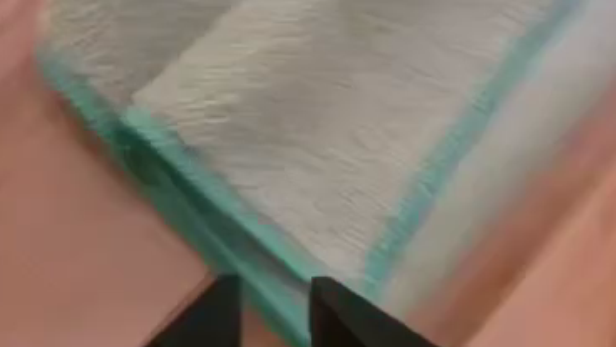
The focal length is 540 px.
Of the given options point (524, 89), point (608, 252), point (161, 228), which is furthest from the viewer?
point (608, 252)

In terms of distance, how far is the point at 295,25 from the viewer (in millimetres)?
150

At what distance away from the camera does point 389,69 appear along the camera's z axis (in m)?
0.165

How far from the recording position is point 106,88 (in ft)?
0.417

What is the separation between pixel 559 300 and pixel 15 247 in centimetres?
18.2

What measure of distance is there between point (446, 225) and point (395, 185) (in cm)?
2.4

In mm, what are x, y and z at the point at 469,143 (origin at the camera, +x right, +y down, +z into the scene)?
(50, -9, 180)

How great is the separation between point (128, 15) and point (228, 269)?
0.227ft

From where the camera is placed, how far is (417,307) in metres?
0.174

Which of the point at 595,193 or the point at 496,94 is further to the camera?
the point at 595,193

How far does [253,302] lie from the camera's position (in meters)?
0.148

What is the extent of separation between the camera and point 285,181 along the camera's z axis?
0.151 metres

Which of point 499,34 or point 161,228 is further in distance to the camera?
point 499,34

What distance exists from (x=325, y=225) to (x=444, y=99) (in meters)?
0.055

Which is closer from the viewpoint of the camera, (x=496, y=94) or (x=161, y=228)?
(x=161, y=228)

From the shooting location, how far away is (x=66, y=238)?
0.124 meters

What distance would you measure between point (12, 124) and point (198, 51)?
1.91 inches

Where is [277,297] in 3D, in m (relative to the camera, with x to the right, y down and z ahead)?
(-0.009, 0.035, 0.150)

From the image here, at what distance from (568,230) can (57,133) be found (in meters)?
0.174

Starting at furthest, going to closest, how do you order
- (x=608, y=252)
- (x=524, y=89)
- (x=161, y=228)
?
(x=608, y=252), (x=524, y=89), (x=161, y=228)

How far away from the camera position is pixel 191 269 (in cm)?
13.9

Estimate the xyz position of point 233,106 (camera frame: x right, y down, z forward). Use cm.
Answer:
(-2.0, -1.7, 14.2)

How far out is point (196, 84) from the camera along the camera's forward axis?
137 mm
